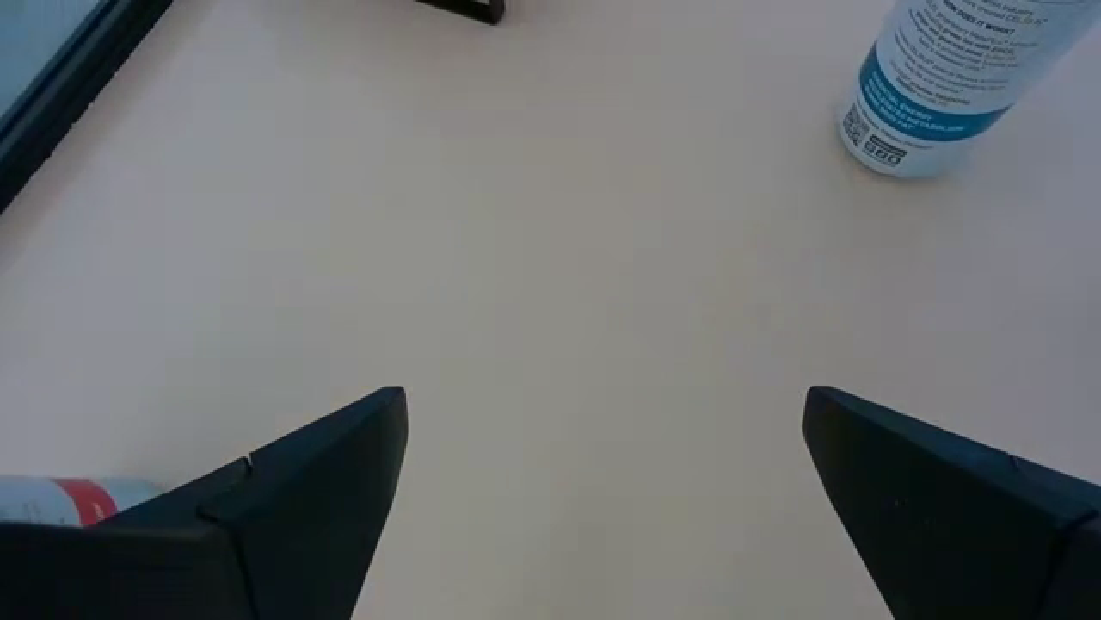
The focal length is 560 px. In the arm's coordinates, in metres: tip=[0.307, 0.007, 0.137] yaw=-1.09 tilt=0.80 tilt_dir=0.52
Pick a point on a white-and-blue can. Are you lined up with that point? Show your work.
White-and-blue can: pixel (947, 86)
Where the gripper would land if lowered straight down: (596, 494)
Gap right in the image ≈ 0.126 m
Gap up in the image ≈ 0.124 m
Image right, in the arm's axes = (cos(yaw), sin(yaw)) = (cos(-1.09), sin(-1.09)) = (0.462, -0.887)
Image up, in the arm's axes = (-sin(yaw), cos(yaw)) = (0.887, 0.462)
Move = gap right × image right + gap up × image up = 0.126 × (0.462, -0.887) + 0.124 × (0.887, 0.462) = (0.168, -0.054) m
Goal = tip + move = (0.307, 0.007) + (0.168, -0.054) = (0.475, -0.047) m
Distance to move = √(0.168² + (-0.054)²) = 0.176 m
Lined up (within 0.02 m)? 0.176 ≥ 0.02, so no
